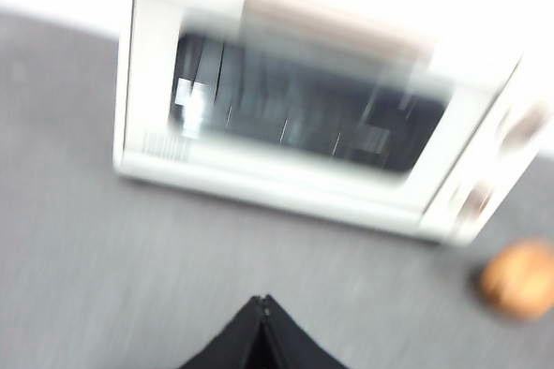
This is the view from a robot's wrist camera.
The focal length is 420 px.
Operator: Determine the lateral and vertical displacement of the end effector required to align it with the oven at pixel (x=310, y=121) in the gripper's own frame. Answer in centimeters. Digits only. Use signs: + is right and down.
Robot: +4.1, -2.6
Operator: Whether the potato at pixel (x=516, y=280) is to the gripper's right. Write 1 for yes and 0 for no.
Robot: 1
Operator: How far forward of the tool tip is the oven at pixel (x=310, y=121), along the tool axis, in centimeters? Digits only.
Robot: 26.6
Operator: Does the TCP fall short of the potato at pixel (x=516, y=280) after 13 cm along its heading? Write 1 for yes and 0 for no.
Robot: 1
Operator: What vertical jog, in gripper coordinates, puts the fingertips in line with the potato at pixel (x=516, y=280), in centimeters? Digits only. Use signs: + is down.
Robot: +11.0
